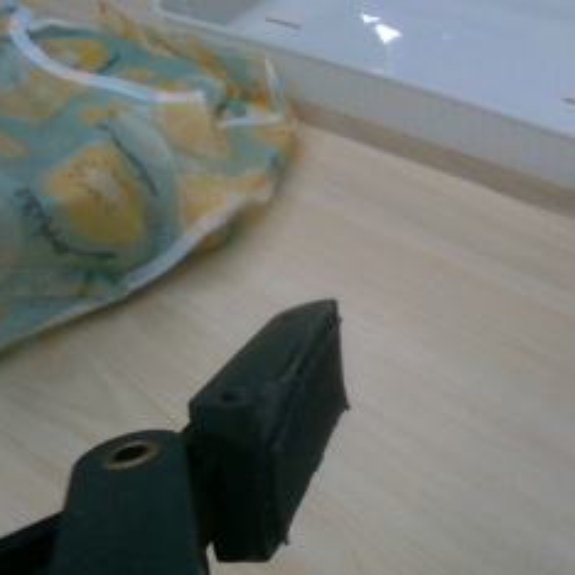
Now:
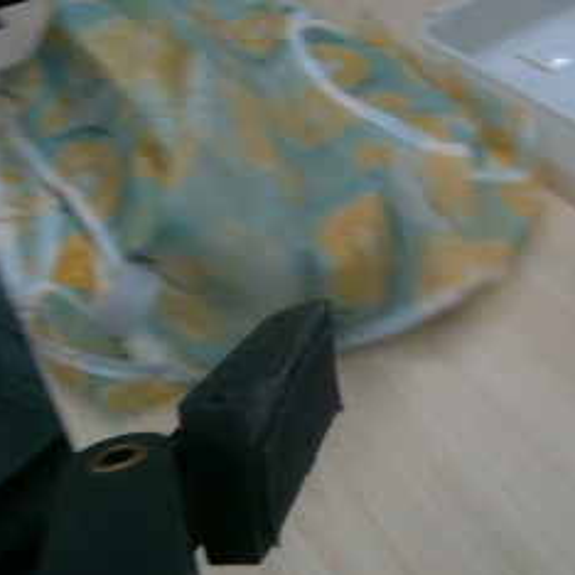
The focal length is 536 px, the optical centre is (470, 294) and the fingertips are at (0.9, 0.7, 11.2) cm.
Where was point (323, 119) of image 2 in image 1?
[50, 94]
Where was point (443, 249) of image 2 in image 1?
[195, 183]
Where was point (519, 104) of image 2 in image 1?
[260, 53]
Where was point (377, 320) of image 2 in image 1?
[151, 262]
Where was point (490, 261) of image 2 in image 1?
[248, 187]
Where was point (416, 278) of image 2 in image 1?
[176, 215]
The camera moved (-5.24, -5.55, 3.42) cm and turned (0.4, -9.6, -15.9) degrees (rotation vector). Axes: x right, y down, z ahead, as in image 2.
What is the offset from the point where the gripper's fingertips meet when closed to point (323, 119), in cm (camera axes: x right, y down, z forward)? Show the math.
Match in image 1: (50, 94)
Lens distortion: small
With the camera's turn undone = (50, 94) rotated by (-0.4, 9.6, 15.9) degrees = (240, 32)
Parallax in y = 32 - 119 = -87 px
Pixels from centre = 32 - 294 = -262 px
Depth = (focal length × move down - pixels from centre × move ahead) / parallax = (536 × (-5.55) - (-262) × 3.42) / (-87) = (-2974.8 - (-896.04)) / (-87) = -2078.76 / (-87) = 23.9 cm
Right of the camera = (x - centre x) × depth / focal length = (323 - 470) × 23.9 / 536 = -6.6 cm
Down from the camera = (y - centre y) × depth / focal length = (119 - 294) × 23.9 / 536 = -7.8 cm
From the fingertips = (right, down, depth) - fingertips = (-6.6, -7.8, 23.9) - (0.9, 0.7, 11.2) = (-7.5, -8.5, 12.7) cm
Would the fingertips close on that exact spot? no
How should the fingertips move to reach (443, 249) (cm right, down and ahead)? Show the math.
Match in image 1: (195, 183)
Lens distortion: small
With the camera's turn undone = (195, 183) rotated by (-0.4, 9.6, 15.9) degrees = (336, 139)
Parallax in y = 139 - 249 = -110 px
Pixels from centre = 139 - 294 = -155 px
Depth = (focal length × move down - pixels from centre × move ahead) / parallax = (536 × (-5.55) - (-155) × 3.42) / (-110) = (-2974.8 - (-530.1)) / (-110) = -2444.7 / (-110) = 22.2 cm
Right of the camera = (x - centre x) × depth / focal length = (443 - 470) × 22.2 / 536 = -1.1 cm
Down from the camera = (y - centre y) × depth / focal length = (249 - 294) × 22.2 / 536 = -1.9 cm
From the fingertips = (right, down, depth) - fingertips = (-1.1, -1.9, 22.2) - (0.9, 0.7, 11.2) = (-2.0, -2.6, 11.0) cm
Would the fingertips close on that exact spot? no
